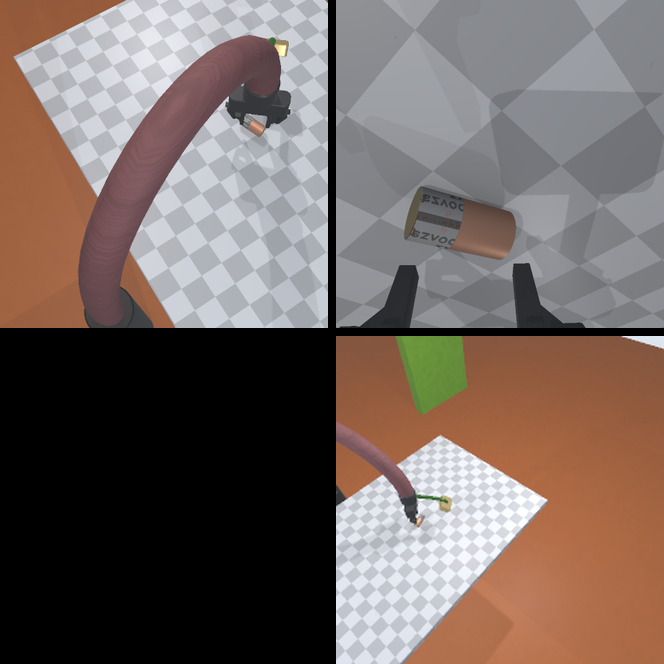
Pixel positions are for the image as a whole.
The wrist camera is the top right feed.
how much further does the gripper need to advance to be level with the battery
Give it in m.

About 0.012 m.

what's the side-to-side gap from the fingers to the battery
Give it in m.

0.002 m left.

